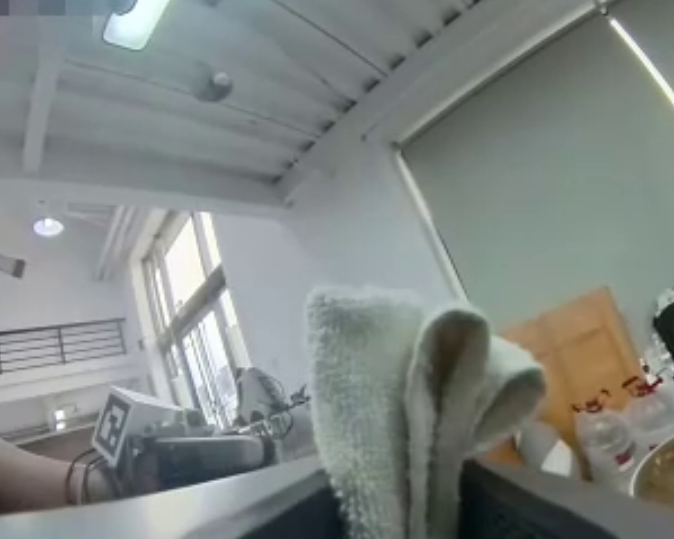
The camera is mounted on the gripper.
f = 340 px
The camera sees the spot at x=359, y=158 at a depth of 266 centimetres.
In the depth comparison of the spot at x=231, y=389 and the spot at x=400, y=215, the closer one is the spot at x=400, y=215.
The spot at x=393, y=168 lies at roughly 248 centimetres from the camera.
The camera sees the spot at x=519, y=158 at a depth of 199 centimetres.
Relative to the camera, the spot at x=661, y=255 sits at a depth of 142 centimetres.
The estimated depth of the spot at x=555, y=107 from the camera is 181 centimetres.
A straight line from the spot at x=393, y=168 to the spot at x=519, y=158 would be 91 centimetres long.
